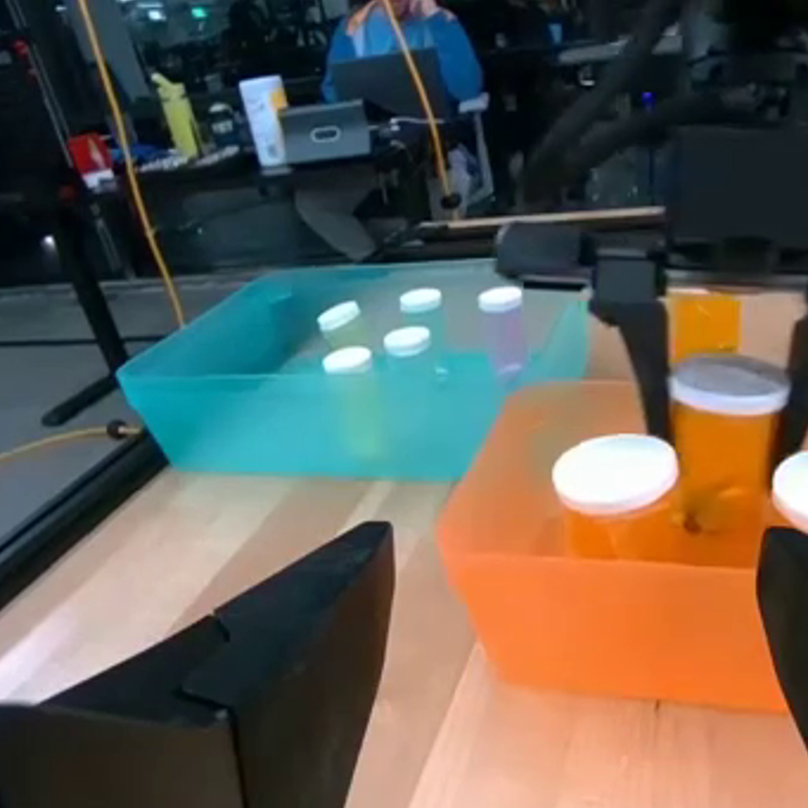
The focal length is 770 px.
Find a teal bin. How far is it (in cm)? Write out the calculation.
Pixel: (238, 401)
Endpoints: (122, 370), (581, 370)
Apparent size = 581 - 122 = 459 px
Physical size ≈ 27.5 cm
Distance from the camera = focal length · physical size / apparent size = 770 · 27.5 / 459 = 46.1 cm
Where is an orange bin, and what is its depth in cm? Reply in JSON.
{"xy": [638, 629], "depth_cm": 26.2}
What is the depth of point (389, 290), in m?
0.539
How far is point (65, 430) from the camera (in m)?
2.611
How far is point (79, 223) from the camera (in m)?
2.535
